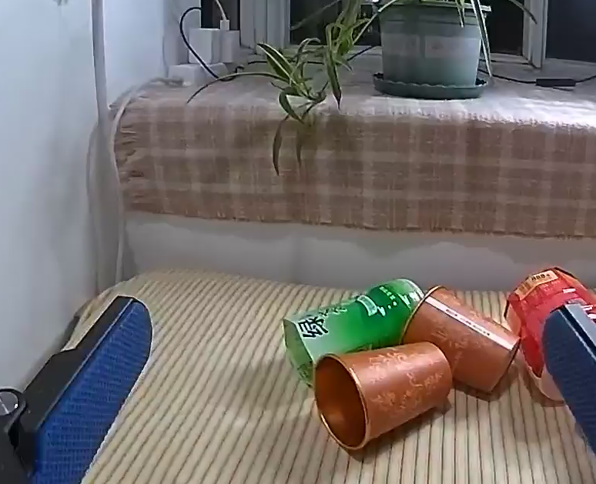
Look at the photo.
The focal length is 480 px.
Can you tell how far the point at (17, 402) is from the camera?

72 mm

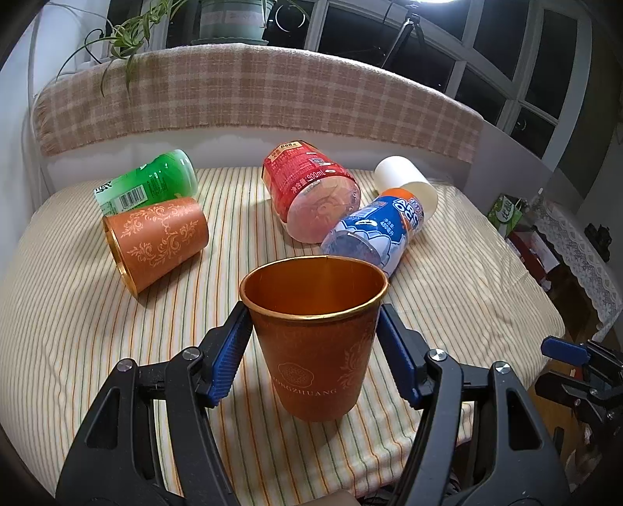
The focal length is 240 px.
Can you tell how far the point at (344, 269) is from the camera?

137 mm

